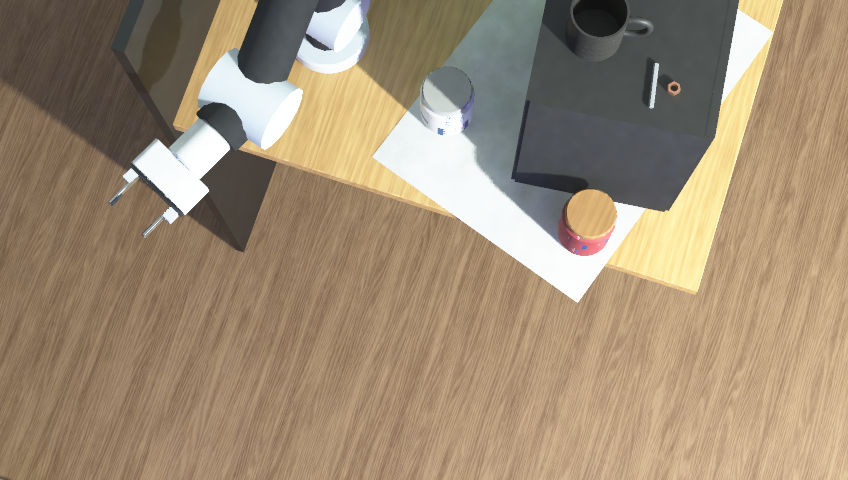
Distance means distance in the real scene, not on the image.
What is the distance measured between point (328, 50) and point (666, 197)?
1.967 ft

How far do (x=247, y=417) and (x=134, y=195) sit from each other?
0.576 meters

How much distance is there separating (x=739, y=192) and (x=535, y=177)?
3.743 ft

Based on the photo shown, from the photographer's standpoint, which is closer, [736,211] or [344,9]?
[344,9]

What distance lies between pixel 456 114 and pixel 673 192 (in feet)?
1.179

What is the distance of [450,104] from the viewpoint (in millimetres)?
2298

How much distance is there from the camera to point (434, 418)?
322.9 cm

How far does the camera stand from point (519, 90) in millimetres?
2419

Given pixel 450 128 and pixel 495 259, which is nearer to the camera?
pixel 450 128

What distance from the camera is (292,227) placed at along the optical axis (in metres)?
3.329

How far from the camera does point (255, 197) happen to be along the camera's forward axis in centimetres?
325.2

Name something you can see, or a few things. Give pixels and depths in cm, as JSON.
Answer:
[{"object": "jar", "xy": [446, 101], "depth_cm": 229.9}]

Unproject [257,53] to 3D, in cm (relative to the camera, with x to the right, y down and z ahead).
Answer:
(-23.3, -26.1, 205.0)

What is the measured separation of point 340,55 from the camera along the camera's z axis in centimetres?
239.9

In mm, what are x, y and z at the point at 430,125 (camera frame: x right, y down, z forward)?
(11, -186, 2372)

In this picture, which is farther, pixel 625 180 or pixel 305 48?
pixel 305 48

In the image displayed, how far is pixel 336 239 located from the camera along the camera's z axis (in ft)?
10.898

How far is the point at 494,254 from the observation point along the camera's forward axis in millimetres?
3310
